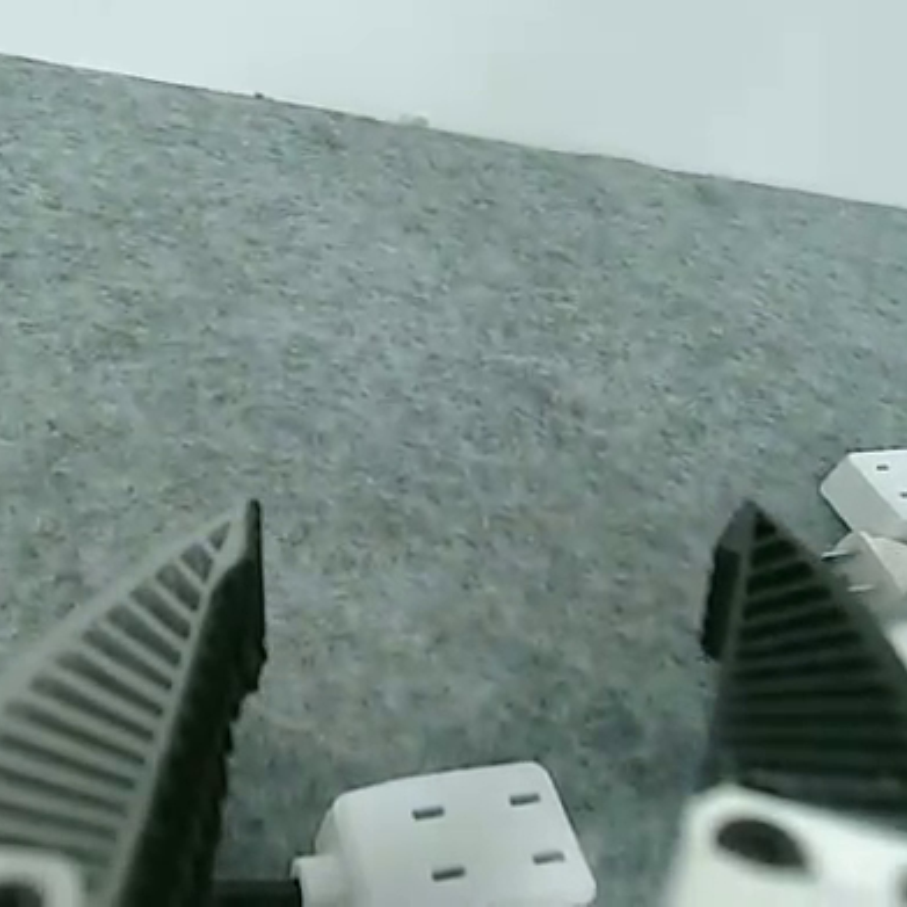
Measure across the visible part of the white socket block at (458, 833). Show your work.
Real span ~ 5.0 cm
Edges: (318, 833), (574, 833)
Apparent span = 574 - 318 = 256 px
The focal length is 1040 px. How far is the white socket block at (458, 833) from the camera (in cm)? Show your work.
Depth = focal length * real span / apparent span = 1040 * 5.0 / 256 = 20.3 cm
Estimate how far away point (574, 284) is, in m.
0.414
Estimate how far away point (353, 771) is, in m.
0.226
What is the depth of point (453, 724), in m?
0.242
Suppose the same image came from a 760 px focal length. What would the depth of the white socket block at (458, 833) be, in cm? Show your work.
Depth = focal length * real span / apparent span = 760 * 5.0 / 256 = 14.8 cm
